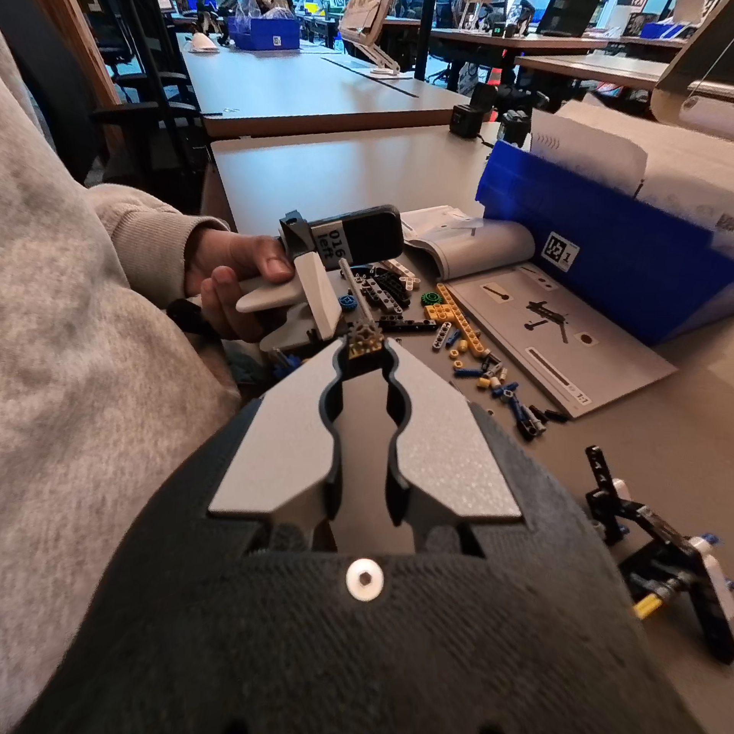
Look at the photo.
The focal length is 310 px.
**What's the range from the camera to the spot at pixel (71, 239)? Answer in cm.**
It's 17.7 centimeters away.

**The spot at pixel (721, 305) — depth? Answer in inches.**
Its depth is about 10.8 inches.

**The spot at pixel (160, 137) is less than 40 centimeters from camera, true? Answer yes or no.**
no

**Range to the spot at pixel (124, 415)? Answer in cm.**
It's 17.0 centimeters away.

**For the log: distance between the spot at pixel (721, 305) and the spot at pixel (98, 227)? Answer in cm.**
Best guess: 49.9 centimeters.

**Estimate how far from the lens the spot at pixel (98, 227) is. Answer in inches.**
7.9 inches, roughly.

